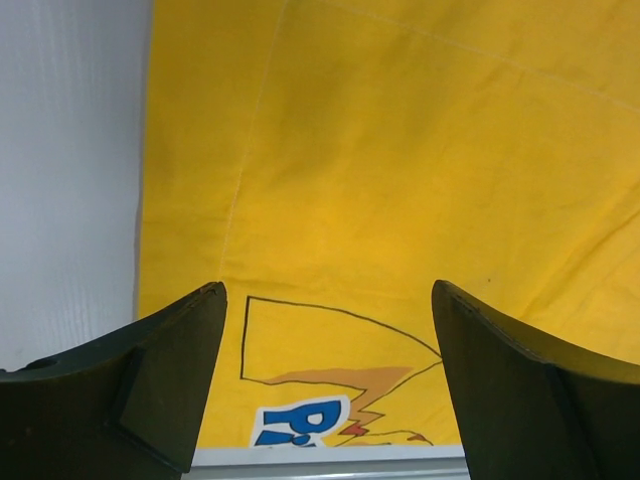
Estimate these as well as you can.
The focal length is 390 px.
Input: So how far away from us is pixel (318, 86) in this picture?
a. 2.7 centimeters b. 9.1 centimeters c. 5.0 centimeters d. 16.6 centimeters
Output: d
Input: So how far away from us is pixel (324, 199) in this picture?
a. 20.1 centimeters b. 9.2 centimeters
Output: a
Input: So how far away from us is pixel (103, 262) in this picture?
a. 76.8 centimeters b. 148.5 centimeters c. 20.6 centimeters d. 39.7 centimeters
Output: c
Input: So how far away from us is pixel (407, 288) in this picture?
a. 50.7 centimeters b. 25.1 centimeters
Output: b
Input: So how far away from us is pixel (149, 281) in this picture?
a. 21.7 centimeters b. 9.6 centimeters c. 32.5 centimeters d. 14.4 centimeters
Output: a
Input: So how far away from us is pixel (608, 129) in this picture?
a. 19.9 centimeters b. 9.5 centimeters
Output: a
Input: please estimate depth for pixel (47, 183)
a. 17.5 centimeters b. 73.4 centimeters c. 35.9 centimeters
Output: a
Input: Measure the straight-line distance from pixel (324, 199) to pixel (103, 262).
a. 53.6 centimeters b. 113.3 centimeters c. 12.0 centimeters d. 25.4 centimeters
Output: c
